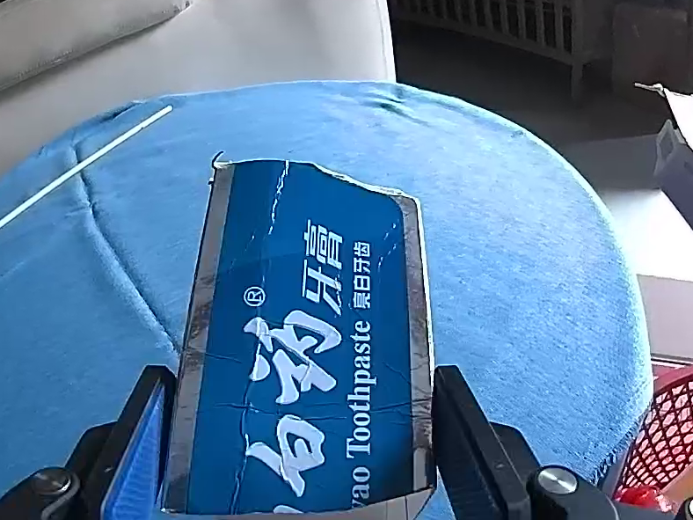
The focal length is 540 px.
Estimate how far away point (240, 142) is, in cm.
66.2
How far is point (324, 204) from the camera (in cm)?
13.0
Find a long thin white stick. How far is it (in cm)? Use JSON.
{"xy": [148, 120], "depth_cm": 79.3}
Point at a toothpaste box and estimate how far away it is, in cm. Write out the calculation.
Location: (304, 391)
Edges: (186, 331), (432, 367)
Span in the image = √((432 − 186)² + (367 − 331)²) = 249 px
Real span ≈ 5.3 cm
Depth = focal length × real span / span in the image = 540 × 5.3 / 249 = 11.5 cm
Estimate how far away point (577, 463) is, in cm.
24.6
